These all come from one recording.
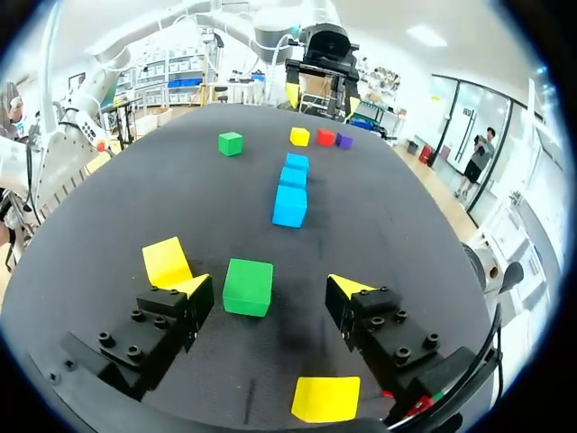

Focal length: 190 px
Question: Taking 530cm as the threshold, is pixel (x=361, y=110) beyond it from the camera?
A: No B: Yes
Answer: A

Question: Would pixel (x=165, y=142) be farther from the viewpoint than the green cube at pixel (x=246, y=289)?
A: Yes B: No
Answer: A

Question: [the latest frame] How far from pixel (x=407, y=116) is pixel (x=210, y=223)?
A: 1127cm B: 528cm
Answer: B

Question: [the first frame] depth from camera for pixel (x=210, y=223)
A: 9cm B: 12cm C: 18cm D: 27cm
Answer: C

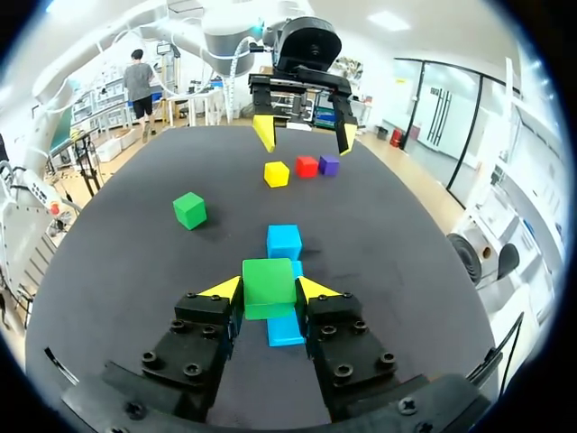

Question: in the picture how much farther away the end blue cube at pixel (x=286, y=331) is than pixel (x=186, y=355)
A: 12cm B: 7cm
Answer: B

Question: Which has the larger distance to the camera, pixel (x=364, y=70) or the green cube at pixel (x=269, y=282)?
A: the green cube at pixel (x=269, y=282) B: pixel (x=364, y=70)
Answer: B

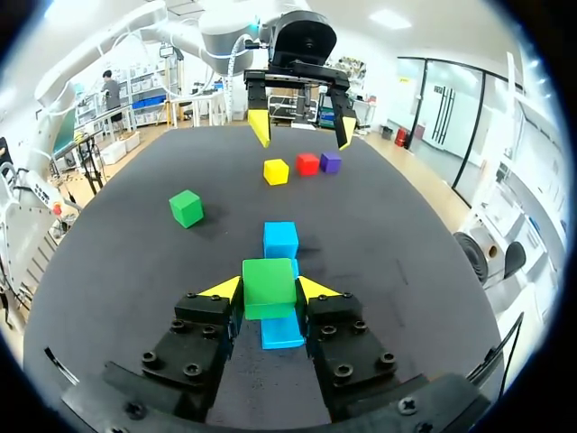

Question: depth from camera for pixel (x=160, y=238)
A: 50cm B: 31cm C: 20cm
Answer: C

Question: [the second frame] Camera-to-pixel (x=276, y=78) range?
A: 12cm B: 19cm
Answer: B

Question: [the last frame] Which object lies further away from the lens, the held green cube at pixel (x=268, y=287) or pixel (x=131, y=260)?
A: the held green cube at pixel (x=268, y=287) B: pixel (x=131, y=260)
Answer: B

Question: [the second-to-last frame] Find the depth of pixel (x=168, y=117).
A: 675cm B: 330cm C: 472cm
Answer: B

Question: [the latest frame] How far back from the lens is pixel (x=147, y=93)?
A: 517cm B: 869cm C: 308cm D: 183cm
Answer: C

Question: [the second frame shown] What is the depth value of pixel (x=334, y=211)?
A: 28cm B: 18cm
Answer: A

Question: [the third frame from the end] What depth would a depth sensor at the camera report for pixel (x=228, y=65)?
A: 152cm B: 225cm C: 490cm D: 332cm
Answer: D

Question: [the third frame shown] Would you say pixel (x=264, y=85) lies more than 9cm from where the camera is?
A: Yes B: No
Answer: A

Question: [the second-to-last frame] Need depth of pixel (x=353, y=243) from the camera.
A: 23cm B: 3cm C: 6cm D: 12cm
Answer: A

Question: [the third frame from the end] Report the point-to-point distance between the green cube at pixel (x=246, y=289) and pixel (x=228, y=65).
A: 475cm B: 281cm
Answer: A

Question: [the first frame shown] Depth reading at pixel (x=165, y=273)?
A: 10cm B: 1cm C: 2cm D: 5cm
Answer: A

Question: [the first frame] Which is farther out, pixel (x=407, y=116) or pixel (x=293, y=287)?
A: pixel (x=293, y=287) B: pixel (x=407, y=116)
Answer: B

